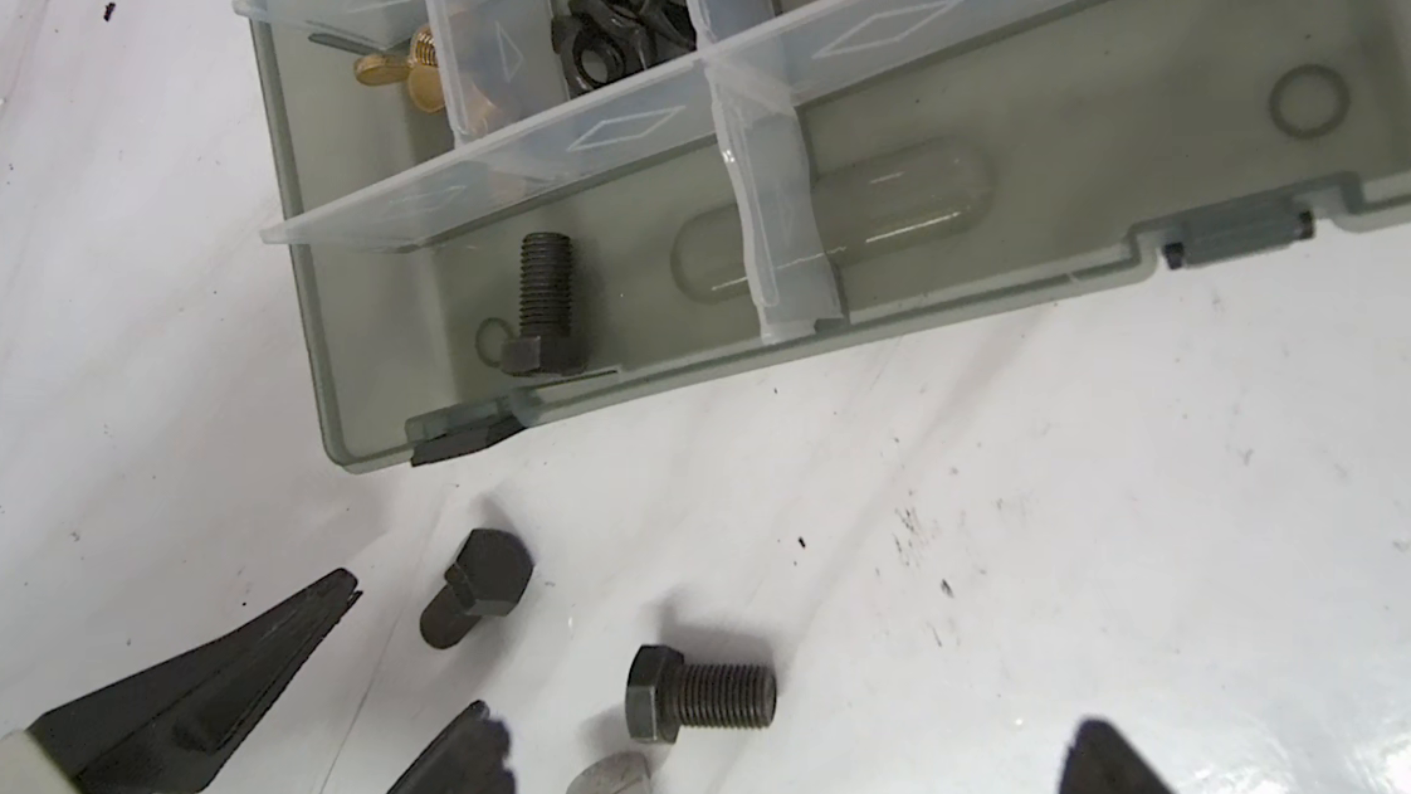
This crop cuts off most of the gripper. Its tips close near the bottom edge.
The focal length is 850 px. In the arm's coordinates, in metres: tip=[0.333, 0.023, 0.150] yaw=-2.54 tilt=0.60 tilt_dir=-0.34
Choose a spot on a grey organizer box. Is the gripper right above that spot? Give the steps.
Grey organizer box: pixel (1006, 120)
Going straight down, the gripper lands at: (984, 508)
Offset right in the image ≈ 0.006 m
Offset up in the image ≈ 0.095 m
Image right, in the arm's axes = (cos(yaw), sin(yaw)) = (cos(-2.54), sin(-2.54)) = (-0.824, -0.566)
Image up, in the arm's axes = (-sin(yaw), cos(yaw)) = (0.566, -0.824)
Move = offset right × image right + offset up × image up = 0.006 × (-0.824, -0.566) + 0.095 × (0.566, -0.824) = (0.049, -0.082) m
New position = tip + move = (0.333, 0.023) + (0.049, -0.082) = (0.382, -0.059) m
Length of the move = √(0.049² + (-0.082)²) = 0.096 m
Lined up (within 0.02 m)? 0.096 ≥ 0.02, so no
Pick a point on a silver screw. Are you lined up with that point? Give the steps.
Silver screw: pixel (613, 785)
Going straight down, the gripper lands at: (984, 508)
Offset right in the image ≈ -0.106 m
Offset up in the image ≈ -0.084 m
Image right, in the arm's axes = (cos(yaw), sin(yaw)) = (cos(-2.54), sin(-2.54)) = (-0.824, -0.566)
Image up, in the arm's axes = (-sin(yaw), cos(yaw)) = (0.566, -0.824)
Move = offset right × image right + offset up × image up = -0.106 × (-0.824, -0.566) + (-0.084) × (0.566, -0.824) = (0.040, 0.129) m
New position = tip + move = (0.333, 0.023) + (0.040, 0.129) = (0.373, 0.152) m
Length of the move = √(0.040² + 0.129²) = 0.135 m
Lined up (within 0.02 m)? 0.135 ≥ 0.02, so no
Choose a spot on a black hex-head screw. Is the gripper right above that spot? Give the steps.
Black hex-head screw: pixel (722, 696)
Going straight down, the gripper lands at: (984, 508)
Offset right in the image ≈ -0.070 m
Offset up in the image ≈ -0.053 m
Image right, in the arm's axes = (cos(yaw), sin(yaw)) = (cos(-2.54), sin(-2.54)) = (-0.824, -0.566)
Image up, in the arm's axes = (-sin(yaw), cos(yaw)) = (0.566, -0.824)
Move = offset right × image right + offset up × image up = -0.070 × (-0.824, -0.566) + (-0.053) × (0.566, -0.824) = (0.028, 0.083) m
New position = tip + move = (0.333, 0.023) + (0.028, 0.083) = (0.361, 0.106) m
Length of the move = √(0.028² + 0.083²) = 0.088 m
Lined up (within 0.02 m)? 0.088 ≥ 0.02, so no
